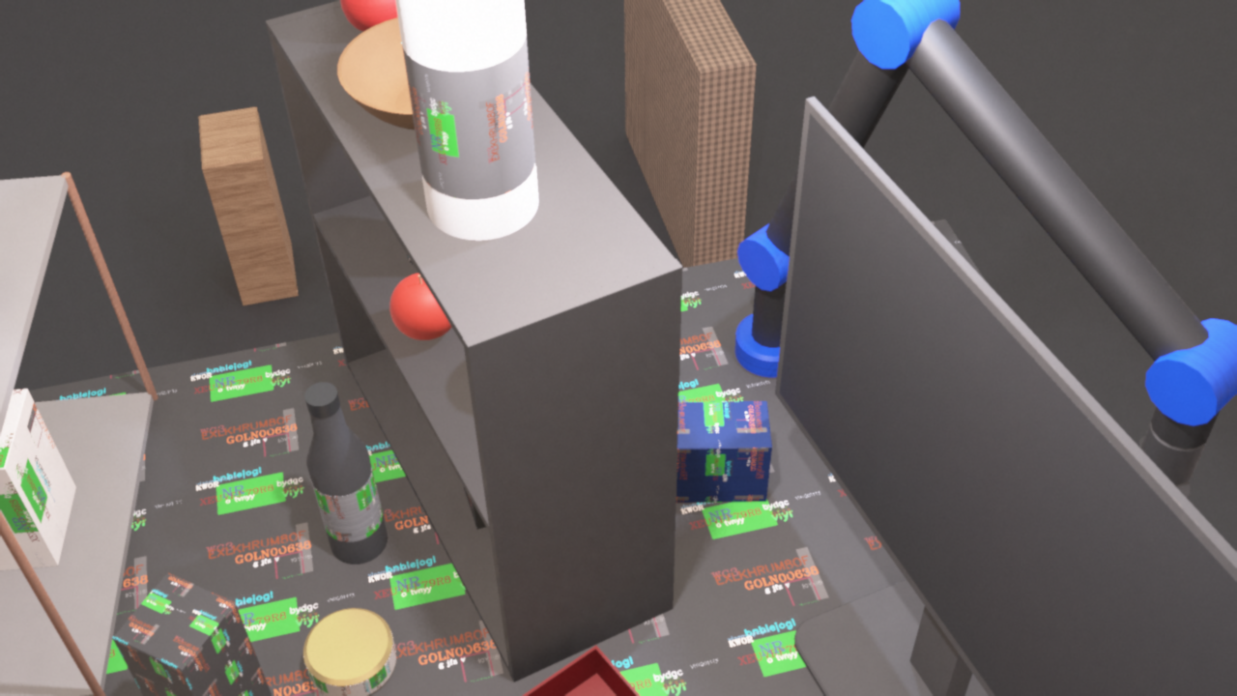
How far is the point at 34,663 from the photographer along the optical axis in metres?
1.305

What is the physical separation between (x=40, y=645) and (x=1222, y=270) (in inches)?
95.56

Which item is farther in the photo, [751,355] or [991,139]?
[751,355]

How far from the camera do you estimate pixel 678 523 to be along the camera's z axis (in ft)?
4.667

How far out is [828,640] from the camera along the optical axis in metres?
1.311

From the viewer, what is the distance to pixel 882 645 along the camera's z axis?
1.306m

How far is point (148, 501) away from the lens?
1453 mm

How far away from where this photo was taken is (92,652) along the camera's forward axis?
1.312 m

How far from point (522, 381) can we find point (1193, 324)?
55.4cm

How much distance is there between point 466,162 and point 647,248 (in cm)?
15.3

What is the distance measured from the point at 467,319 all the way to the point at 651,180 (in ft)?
6.758

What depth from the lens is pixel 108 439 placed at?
1500 millimetres

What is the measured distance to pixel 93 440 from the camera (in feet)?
4.919

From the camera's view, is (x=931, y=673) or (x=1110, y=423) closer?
(x=1110, y=423)

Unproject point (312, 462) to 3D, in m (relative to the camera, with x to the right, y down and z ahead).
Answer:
(-0.294, 0.110, 1.293)

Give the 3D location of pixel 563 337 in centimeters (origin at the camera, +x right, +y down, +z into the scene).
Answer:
(-4.1, -0.8, 100.1)
